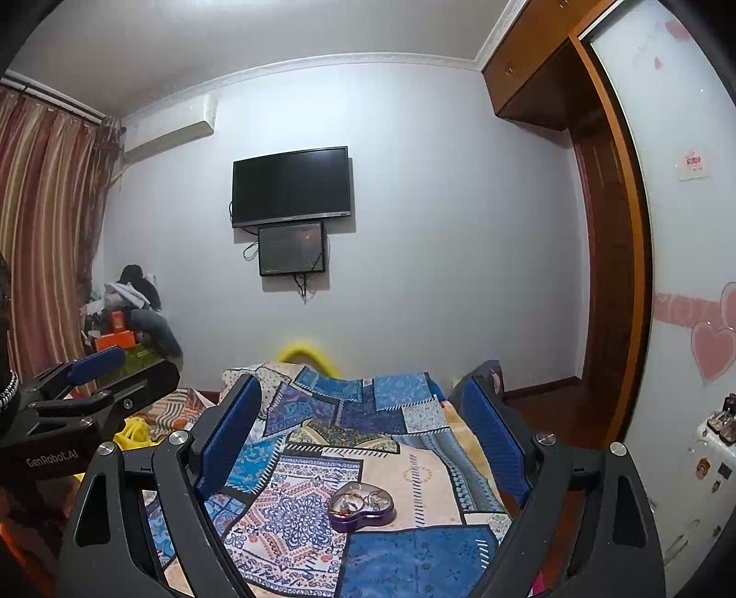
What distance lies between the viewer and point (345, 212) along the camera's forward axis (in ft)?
5.056

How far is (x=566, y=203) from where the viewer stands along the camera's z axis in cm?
158.5

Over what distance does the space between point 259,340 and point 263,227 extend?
690 millimetres

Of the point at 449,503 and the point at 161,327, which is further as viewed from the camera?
the point at 161,327

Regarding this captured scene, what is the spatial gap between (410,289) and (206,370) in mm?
1445

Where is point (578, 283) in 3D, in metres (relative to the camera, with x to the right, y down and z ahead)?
(1.646, -0.158, 1.649)

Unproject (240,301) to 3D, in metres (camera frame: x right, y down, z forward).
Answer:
(-0.729, -0.020, 1.669)

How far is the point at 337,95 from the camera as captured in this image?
1519 mm

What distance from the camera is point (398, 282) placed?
1650 mm

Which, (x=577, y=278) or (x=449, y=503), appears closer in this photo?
(x=449, y=503)

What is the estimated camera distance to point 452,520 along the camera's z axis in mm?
316

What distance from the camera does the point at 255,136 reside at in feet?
5.094

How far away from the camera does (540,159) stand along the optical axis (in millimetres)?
1553

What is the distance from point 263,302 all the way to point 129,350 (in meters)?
0.937

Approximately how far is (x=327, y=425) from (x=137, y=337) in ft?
4.931

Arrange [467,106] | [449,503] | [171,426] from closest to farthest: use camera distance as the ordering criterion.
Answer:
[449,503] → [171,426] → [467,106]

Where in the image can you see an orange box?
(114, 341)

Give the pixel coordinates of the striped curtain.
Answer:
(42, 229)

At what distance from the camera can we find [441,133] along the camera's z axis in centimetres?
154.6
